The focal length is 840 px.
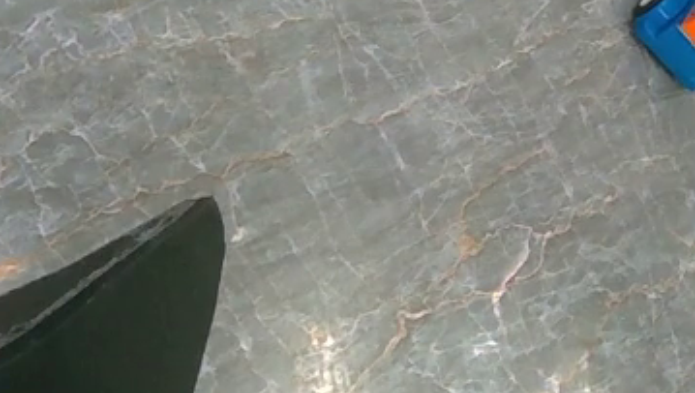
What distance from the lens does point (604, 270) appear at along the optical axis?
0.41 m

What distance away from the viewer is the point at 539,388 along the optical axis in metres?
0.39

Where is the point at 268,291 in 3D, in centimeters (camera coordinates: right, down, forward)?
(-3.1, 3.8, 36.0)

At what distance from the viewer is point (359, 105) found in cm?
38.6

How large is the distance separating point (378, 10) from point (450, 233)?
11.1cm

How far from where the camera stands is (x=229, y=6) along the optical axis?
0.37 metres

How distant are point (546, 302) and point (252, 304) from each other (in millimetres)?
141

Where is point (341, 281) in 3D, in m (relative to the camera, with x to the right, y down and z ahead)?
(-0.001, 0.036, 0.371)

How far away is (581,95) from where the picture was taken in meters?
0.43

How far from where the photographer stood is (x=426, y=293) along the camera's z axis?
0.38 metres

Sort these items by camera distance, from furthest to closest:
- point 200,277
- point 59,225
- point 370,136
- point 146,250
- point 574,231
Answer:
point 574,231, point 370,136, point 59,225, point 200,277, point 146,250

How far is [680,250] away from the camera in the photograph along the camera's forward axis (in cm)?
43.3

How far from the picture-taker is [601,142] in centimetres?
42.7

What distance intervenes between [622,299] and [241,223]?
19.5 centimetres

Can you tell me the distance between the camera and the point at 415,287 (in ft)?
1.25

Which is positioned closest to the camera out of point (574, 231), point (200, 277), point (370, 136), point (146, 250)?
point (146, 250)

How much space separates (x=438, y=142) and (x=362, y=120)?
0.04 m

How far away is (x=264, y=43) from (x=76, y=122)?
8.4 cm

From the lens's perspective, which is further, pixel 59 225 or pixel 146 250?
pixel 59 225

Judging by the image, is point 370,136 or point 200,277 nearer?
point 200,277

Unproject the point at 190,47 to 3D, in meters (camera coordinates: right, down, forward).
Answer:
(-0.065, -0.064, 0.364)

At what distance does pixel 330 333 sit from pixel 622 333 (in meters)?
0.15
